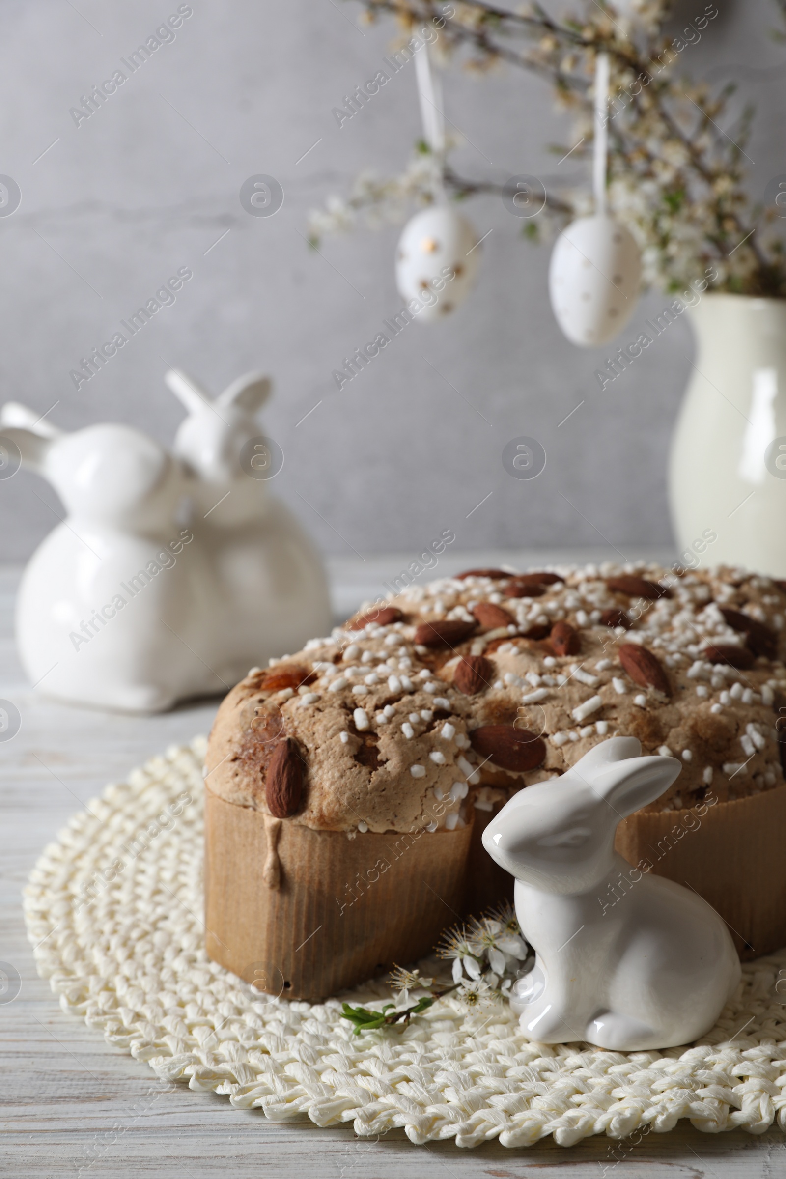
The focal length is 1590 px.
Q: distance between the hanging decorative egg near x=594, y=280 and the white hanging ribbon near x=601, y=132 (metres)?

about 0.070 m

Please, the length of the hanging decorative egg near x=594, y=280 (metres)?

about 0.059 m

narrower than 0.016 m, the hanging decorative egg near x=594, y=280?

no

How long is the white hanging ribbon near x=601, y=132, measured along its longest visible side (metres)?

about 0.073 m

